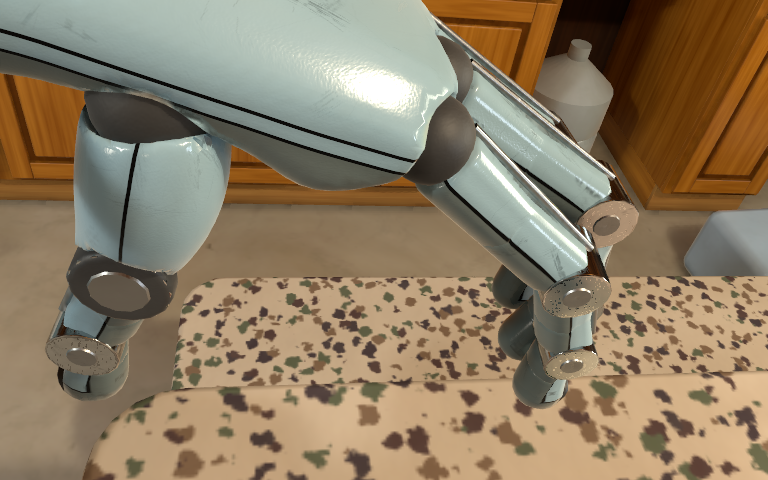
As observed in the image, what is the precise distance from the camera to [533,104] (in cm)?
18.6

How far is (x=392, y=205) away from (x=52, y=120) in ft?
3.095

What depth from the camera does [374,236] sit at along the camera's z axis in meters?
1.934

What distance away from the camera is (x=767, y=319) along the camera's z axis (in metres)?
1.232

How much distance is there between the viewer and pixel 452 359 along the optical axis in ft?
3.525

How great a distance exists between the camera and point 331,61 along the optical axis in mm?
118

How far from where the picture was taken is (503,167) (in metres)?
0.143

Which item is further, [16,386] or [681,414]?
[16,386]

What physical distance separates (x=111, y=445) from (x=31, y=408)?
41.88 inches

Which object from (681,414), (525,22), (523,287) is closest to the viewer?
(523,287)

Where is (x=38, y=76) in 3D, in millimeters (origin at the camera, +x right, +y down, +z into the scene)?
(-58, -28, 114)

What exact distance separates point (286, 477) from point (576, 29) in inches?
85.34

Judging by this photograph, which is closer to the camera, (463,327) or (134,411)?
(134,411)

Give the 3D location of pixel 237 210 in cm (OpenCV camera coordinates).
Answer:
(-42.3, -8.5, 194.1)

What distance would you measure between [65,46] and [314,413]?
48.2 centimetres

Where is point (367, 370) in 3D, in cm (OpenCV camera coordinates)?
(-2.5, 20.1, 103.8)

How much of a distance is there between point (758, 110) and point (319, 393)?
178.8cm

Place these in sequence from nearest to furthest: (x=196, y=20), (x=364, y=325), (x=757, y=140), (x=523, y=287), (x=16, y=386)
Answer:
(x=196, y=20)
(x=523, y=287)
(x=364, y=325)
(x=16, y=386)
(x=757, y=140)

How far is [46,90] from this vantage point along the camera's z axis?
1584mm

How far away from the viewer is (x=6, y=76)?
1.558 metres

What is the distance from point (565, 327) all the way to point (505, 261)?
3.3cm

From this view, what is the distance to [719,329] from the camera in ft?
3.931

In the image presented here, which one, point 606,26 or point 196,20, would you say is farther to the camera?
point 606,26
